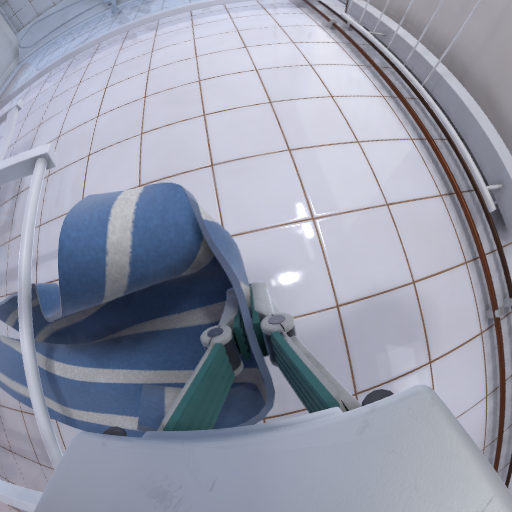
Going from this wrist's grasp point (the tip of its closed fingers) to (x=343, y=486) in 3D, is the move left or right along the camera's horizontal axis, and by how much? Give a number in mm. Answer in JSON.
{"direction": "right", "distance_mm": 19}

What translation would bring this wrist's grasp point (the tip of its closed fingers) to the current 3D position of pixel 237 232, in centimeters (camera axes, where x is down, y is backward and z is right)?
(-7.6, -24.4, -2.7)

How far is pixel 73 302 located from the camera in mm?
115

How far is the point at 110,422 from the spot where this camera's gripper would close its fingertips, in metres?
0.191

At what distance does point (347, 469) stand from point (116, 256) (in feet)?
0.450

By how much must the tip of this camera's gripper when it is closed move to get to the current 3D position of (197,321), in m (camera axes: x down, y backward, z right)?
(0.019, -0.030, -0.045)

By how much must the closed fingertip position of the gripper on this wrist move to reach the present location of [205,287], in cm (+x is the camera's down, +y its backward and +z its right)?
(-1.0, -3.2, -3.8)

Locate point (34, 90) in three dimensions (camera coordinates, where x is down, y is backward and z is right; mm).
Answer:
(-815, -660, -1090)

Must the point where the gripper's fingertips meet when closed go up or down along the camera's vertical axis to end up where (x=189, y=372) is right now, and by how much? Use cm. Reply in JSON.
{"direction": "down", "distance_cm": 5.9}

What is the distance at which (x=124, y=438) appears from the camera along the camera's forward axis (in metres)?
0.044

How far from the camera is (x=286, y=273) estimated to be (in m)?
0.391

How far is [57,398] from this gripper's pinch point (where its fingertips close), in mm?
243

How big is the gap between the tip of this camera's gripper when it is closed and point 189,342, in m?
0.064

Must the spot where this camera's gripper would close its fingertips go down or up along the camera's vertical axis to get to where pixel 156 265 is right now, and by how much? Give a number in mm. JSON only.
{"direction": "up", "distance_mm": 30}

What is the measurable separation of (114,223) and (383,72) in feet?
2.425

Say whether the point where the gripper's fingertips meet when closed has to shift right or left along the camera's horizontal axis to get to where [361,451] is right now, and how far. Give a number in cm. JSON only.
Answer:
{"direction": "right", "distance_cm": 2.3}

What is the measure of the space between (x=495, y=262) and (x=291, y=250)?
486mm

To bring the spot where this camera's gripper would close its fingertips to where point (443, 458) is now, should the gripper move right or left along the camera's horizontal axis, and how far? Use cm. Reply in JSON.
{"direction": "right", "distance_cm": 3.7}

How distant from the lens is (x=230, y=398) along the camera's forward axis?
0.136 meters

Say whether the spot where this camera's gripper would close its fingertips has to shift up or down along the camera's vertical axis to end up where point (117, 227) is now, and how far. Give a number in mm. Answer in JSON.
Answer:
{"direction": "up", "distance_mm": 52}
